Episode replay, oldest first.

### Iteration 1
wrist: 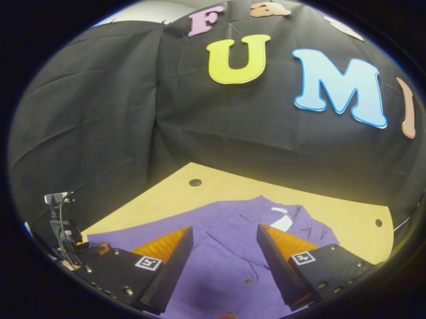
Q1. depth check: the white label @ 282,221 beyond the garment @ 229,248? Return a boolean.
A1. true

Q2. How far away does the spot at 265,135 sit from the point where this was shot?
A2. Maybe 50.7cm.


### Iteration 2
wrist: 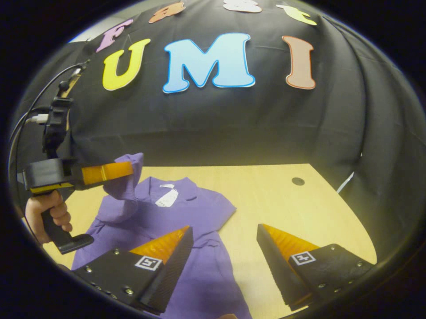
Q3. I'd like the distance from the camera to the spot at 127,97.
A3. The camera is 50.1cm from the spot at 127,97.

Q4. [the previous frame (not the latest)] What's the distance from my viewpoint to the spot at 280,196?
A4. Maybe 46.2cm.

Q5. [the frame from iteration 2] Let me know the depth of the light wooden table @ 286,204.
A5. Looks like 34.9cm.

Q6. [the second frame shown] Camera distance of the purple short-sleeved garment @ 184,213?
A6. Looks like 32.7cm.

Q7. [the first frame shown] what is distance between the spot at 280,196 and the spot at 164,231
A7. roughly 41.1cm

